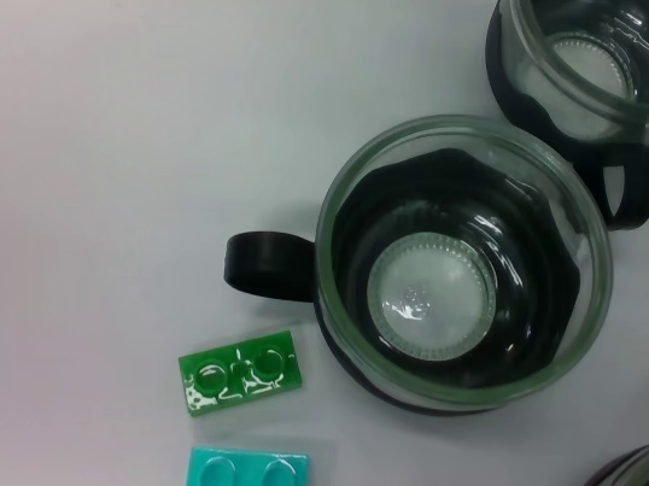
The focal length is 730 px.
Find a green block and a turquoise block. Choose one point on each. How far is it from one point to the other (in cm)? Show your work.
Green block: at (223, 378), depth ≈ 20.3 cm
Turquoise block: at (223, 475), depth ≈ 19.3 cm
Offset across the image ≈ 2.3 cm
Depth offset = 20.3 - 19.3 = 1.0 cm
Total distance = sqrt(offset across the image^2 + depth offset^2) = sqrt(2.3^2 + 1.0^2) = 2.5 cm
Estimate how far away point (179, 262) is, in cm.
21.9
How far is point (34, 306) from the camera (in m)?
0.209
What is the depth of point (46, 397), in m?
0.202
